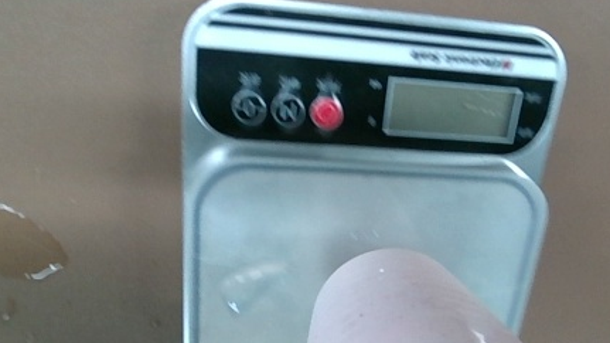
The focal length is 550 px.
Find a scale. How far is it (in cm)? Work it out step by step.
Position in the image: (351, 132)
Edge pixels: (184, 225), (545, 225)
Span in pixels = 545 - 184 = 361 px
Physical span ≈ 14.9 cm
Depth = focal length · physical span / span in pixels = 550 · 14.9 / 361 = 22.7 cm
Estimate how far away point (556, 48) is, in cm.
21.8
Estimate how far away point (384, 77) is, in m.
0.204
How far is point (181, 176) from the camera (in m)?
0.230
